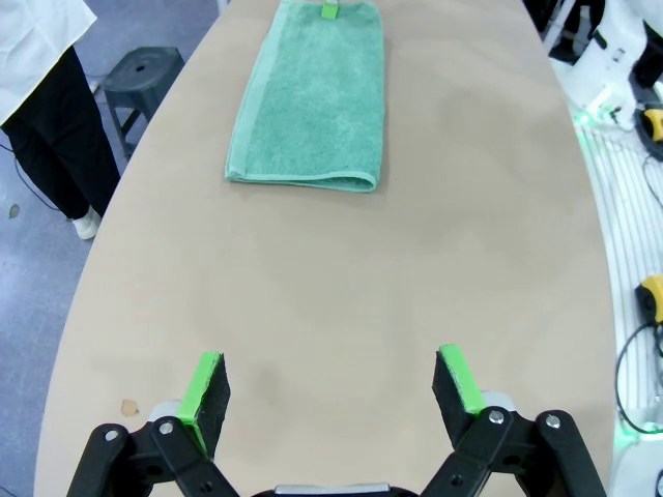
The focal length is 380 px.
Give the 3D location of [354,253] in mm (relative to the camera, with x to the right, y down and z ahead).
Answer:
(24, -2, 370)

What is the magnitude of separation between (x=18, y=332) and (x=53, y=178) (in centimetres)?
70.1

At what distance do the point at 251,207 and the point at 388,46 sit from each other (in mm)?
348

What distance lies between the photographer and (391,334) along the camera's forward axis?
1.108 feet

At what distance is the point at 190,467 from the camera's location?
2.90 inches

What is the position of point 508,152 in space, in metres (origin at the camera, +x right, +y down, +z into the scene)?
(0.230, -0.133, 0.437)

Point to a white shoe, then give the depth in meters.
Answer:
(89, 223), 1.271 meters

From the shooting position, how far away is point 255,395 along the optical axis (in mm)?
310

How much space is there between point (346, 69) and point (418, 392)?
0.402m

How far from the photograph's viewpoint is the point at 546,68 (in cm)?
53.1

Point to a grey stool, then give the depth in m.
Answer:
(139, 79), 1.119 m

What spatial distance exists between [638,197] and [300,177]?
2.388ft

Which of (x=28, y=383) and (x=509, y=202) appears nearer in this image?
(x=509, y=202)

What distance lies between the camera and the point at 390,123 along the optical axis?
1.455 feet

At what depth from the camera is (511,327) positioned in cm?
34.3

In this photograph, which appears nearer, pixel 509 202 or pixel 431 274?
pixel 431 274

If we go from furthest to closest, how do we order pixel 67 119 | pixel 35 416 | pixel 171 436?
1. pixel 35 416
2. pixel 67 119
3. pixel 171 436

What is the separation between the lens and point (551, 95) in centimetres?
49.8

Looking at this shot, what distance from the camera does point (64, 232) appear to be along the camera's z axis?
4.371 feet
